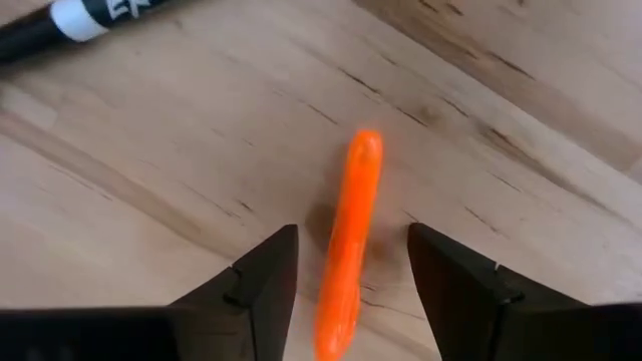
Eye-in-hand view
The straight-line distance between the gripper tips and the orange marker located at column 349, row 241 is 0.6 centimeters.
